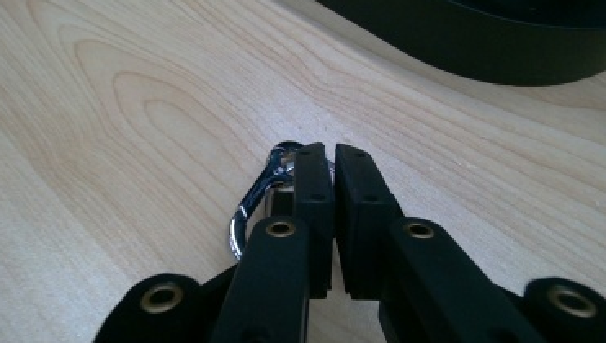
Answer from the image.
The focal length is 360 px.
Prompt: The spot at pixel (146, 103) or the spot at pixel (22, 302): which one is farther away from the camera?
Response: spot at pixel (146, 103)

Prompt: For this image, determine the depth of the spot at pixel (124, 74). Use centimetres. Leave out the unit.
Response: 14.7

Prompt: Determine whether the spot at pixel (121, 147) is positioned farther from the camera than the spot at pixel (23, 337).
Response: Yes.

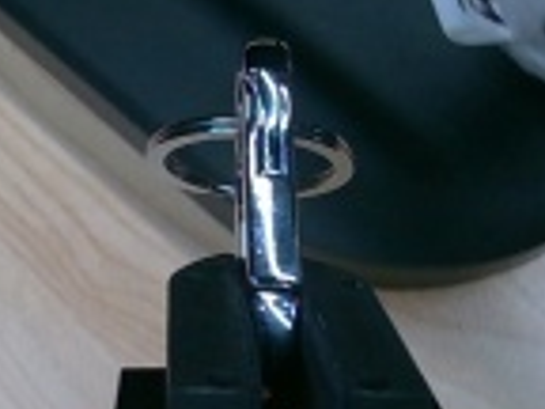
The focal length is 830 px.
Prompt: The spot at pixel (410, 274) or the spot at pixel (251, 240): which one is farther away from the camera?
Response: spot at pixel (410, 274)

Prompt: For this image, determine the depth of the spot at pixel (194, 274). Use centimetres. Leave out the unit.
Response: 10.2

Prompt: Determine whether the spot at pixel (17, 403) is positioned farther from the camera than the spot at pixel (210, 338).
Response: Yes.

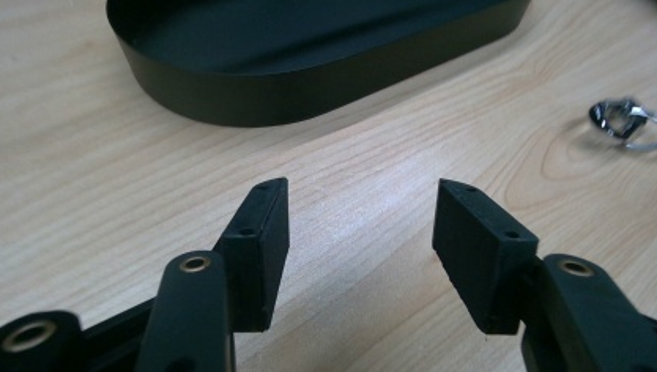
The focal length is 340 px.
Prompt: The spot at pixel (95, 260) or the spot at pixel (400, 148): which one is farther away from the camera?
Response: spot at pixel (400, 148)

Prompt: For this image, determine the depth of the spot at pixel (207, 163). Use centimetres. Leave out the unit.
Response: 15.7

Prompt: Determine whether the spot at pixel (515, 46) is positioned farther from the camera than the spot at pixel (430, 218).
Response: Yes.

